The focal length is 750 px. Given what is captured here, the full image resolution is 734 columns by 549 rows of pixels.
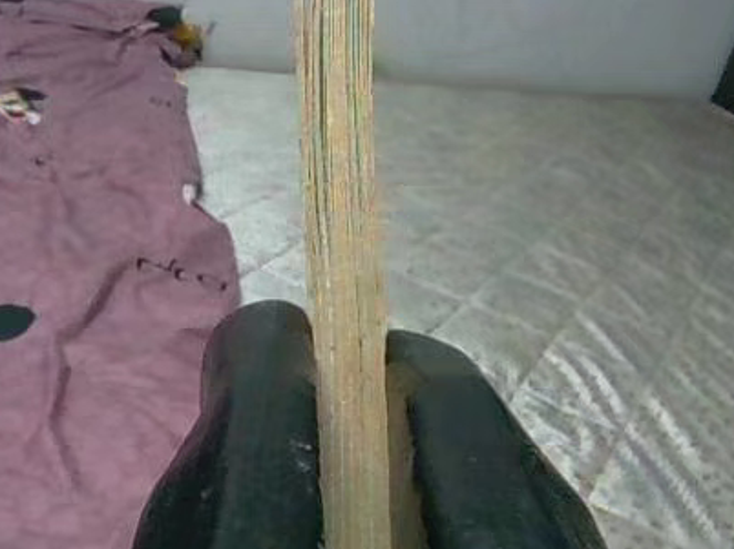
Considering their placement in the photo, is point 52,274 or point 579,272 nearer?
point 52,274

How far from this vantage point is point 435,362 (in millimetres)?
79

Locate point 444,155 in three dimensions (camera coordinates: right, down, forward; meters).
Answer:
(0.112, -0.177, 1.135)

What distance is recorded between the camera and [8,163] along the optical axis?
2.695 ft

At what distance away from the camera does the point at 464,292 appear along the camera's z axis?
81.1 cm

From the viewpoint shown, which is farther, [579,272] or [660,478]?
[579,272]

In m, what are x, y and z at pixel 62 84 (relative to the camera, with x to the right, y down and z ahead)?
(-0.434, -0.271, 1.027)

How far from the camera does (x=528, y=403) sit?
0.67 meters

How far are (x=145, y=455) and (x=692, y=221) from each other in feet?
2.84

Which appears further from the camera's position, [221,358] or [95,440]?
[95,440]

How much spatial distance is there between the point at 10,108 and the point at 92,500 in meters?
0.66

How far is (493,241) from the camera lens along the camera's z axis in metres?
0.93

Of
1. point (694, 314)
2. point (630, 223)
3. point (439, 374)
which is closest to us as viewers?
point (439, 374)

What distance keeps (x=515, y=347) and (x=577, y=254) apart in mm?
243

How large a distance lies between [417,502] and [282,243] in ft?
2.54

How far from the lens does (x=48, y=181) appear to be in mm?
803

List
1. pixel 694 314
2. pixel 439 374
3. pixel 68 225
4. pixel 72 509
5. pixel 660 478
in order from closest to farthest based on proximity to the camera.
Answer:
pixel 439 374, pixel 72 509, pixel 660 478, pixel 68 225, pixel 694 314

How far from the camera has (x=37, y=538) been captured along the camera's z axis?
43.1 cm

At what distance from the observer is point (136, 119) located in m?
0.99

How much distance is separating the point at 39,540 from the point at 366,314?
43.4 centimetres

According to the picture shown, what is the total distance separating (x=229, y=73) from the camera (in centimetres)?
128.8

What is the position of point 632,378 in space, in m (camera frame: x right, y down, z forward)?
(0.251, 0.100, 0.734)
